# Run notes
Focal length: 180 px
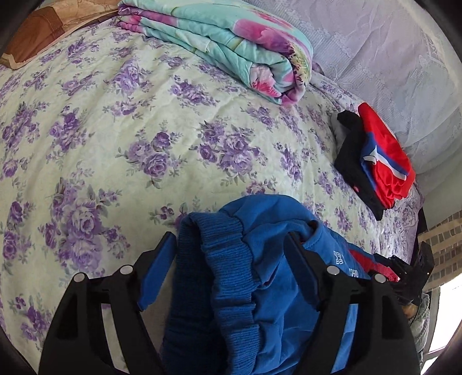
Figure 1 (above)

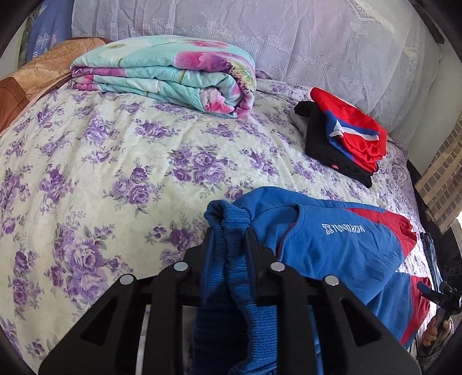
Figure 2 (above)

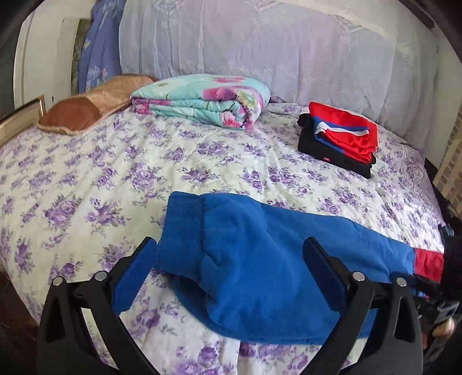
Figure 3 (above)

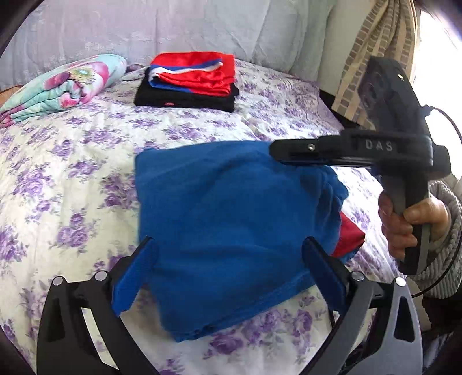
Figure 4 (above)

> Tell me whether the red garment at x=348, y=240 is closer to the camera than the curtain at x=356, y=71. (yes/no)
yes
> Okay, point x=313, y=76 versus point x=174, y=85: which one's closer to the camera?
point x=174, y=85
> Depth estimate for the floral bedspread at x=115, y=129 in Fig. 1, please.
5.0 inches
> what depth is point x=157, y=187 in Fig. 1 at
5.2 inches
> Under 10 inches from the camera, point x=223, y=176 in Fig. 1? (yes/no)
yes
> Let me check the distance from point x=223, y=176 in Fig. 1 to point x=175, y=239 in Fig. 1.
3.0 inches
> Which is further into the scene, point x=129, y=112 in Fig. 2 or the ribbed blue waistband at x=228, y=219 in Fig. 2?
point x=129, y=112 in Fig. 2
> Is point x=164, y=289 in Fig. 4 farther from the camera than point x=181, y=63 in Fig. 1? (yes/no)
no
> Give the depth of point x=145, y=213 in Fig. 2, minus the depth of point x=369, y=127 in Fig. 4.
-18.8 inches
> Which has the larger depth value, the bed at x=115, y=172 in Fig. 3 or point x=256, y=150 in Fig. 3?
point x=256, y=150 in Fig. 3
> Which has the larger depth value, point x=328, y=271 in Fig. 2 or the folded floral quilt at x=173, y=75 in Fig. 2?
the folded floral quilt at x=173, y=75 in Fig. 2
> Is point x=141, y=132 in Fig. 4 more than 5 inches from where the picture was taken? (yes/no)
yes
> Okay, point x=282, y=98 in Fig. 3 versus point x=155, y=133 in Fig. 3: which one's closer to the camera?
point x=155, y=133 in Fig. 3
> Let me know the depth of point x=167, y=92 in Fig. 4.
15.2 inches
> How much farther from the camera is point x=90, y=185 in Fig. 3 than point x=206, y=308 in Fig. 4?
5.1 inches
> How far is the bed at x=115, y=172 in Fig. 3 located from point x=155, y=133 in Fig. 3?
6.3 inches
